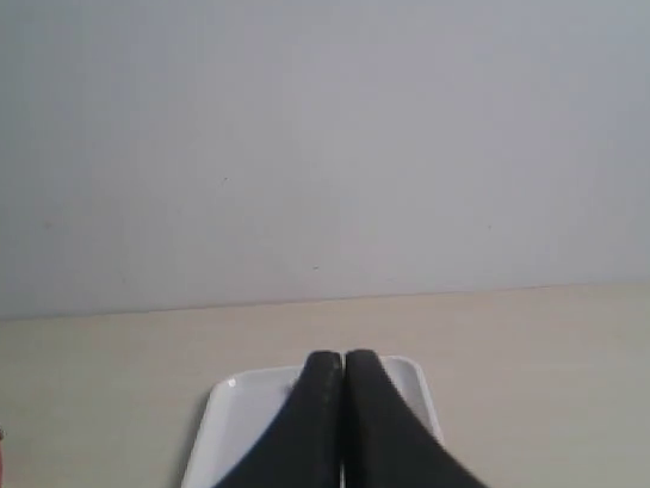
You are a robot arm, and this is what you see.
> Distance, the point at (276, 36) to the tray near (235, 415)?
36.1 centimeters
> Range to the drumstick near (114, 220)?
The camera can't see the drumstick from here.
